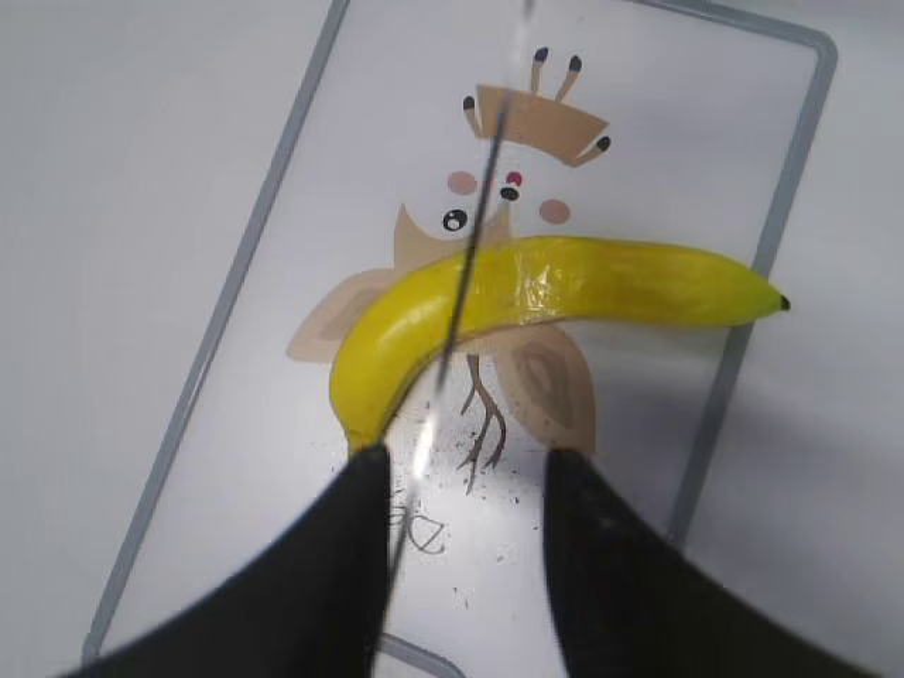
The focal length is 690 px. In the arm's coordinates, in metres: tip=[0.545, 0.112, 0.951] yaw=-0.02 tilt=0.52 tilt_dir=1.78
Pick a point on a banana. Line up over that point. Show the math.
Banana: pixel (565, 283)
Spot straight below the gripper: (516, 454)
Offset right in the picture ≈ 0.021 m
Offset up in the picture ≈ 0.067 m
Picture right, in the arm's axes = (cos(yaw), sin(yaw)) = (cos(-0.02), sin(-0.02)) = (1.000, -0.020)
Picture up, in the arm's axes = (-sin(yaw), cos(yaw)) = (0.020, 1.000)
Move = offset right × picture right + offset up × picture up = 0.021 × (1.000, -0.020) + 0.067 × (0.020, 1.000) = (0.022, 0.067) m
Goal = tip + move = (0.545, 0.112) + (0.022, 0.067) = (0.567, 0.179) m
Distance to move = √(0.022² + 0.067²) = 0.071 m
Lined up already (within 0.02 m)? 0.071 ≥ 0.02, so no
